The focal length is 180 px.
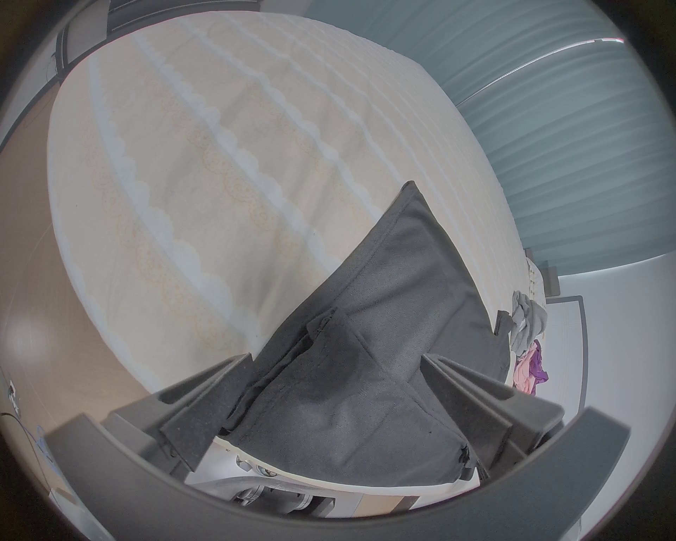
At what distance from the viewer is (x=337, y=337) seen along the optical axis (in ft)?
0.450

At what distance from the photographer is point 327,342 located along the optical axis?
0.132m

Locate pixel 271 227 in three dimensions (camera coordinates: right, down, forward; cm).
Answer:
(-4.7, -3.1, 12.4)

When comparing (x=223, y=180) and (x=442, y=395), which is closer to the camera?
(x=442, y=395)

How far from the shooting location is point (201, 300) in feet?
0.312

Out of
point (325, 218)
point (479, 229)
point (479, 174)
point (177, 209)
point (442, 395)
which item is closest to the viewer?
point (442, 395)

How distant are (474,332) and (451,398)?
282mm

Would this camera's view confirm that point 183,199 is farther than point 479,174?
No

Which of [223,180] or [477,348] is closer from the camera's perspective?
[223,180]

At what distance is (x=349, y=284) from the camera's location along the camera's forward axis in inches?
5.90

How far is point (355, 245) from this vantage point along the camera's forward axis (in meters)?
0.161

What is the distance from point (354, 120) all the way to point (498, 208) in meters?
0.727

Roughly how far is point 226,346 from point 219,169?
12.2 centimetres

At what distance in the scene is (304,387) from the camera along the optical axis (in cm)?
11.6

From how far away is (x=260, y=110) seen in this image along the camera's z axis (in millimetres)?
128

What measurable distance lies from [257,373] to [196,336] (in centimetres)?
4.5

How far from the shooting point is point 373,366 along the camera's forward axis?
150 millimetres

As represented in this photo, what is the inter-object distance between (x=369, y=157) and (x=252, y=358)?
0.223 meters

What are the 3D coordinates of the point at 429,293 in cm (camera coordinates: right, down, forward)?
(11.0, 2.7, 20.4)

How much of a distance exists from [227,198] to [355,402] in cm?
18.7

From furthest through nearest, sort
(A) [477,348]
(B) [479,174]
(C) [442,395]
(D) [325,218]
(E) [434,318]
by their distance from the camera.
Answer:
(B) [479,174], (A) [477,348], (E) [434,318], (D) [325,218], (C) [442,395]

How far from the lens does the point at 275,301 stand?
0.390ft

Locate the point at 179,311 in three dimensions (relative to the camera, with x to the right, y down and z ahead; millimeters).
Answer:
(-95, 24, 87)
